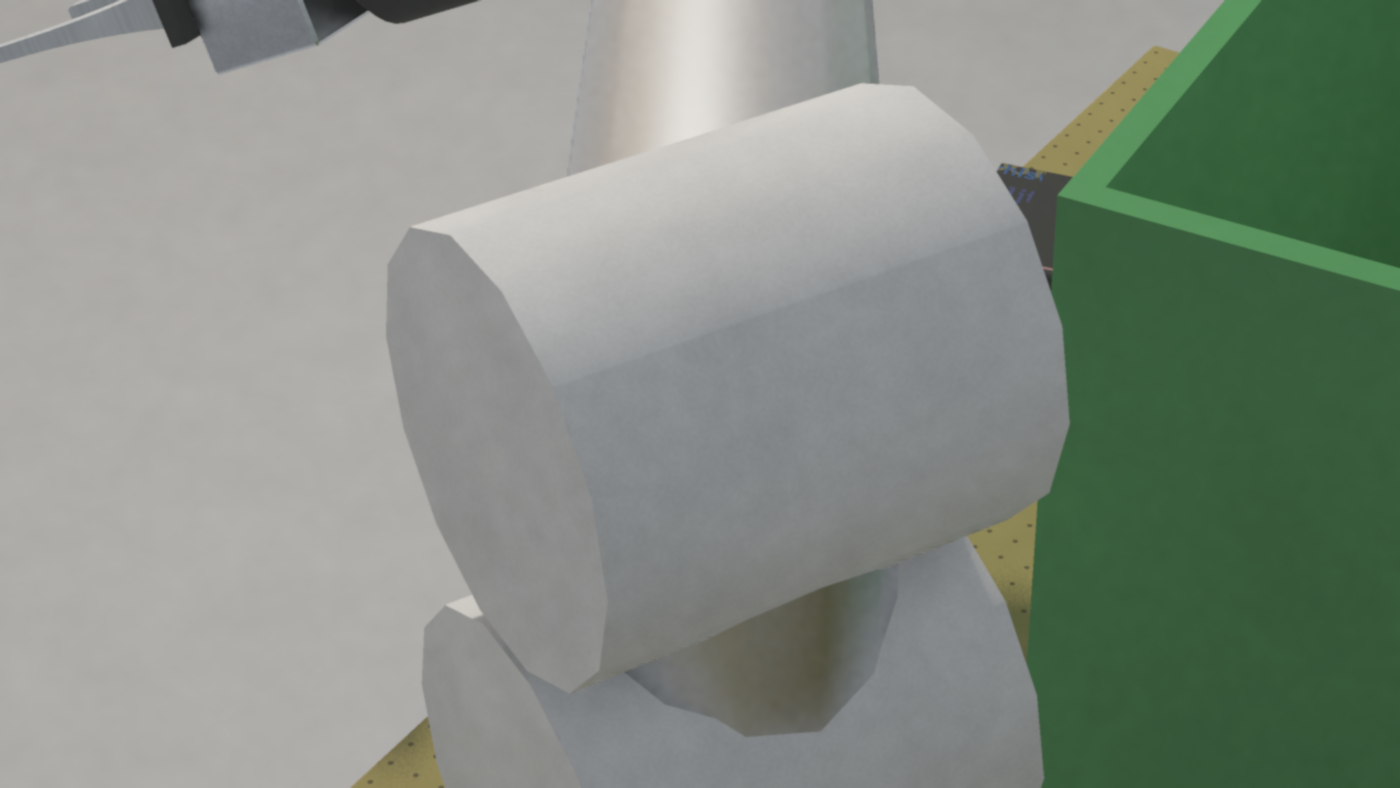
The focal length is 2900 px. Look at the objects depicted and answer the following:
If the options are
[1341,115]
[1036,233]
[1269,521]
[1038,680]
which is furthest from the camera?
[1036,233]

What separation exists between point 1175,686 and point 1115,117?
0.424m

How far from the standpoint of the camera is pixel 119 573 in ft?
6.890

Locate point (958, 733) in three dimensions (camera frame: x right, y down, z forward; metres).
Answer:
(0.050, 0.066, 0.560)

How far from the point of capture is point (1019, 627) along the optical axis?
87.1 cm

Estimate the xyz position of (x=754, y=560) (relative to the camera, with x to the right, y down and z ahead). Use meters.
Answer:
(0.009, 0.029, 0.500)

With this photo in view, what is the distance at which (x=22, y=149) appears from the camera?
8.435 ft

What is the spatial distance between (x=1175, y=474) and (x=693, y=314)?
22.9 cm

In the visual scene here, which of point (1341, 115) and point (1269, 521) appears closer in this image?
point (1269, 521)

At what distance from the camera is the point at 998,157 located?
2.531 metres

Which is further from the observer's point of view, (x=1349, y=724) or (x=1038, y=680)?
(x=1038, y=680)

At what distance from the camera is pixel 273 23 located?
0.837m

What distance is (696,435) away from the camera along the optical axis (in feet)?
1.591

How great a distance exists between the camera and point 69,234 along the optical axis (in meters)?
2.460

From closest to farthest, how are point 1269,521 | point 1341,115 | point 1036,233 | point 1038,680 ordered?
point 1269,521, point 1038,680, point 1341,115, point 1036,233

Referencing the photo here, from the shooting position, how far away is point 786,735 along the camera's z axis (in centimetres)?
54.5

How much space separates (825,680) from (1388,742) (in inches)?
8.37

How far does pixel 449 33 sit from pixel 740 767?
2.233 meters

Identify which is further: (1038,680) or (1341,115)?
(1341,115)

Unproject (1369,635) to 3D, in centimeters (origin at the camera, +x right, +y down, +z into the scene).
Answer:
(15.8, 5.7, 68.2)

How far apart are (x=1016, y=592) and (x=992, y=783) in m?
0.318

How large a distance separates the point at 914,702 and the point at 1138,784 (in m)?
0.208

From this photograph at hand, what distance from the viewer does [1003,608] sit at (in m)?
0.565
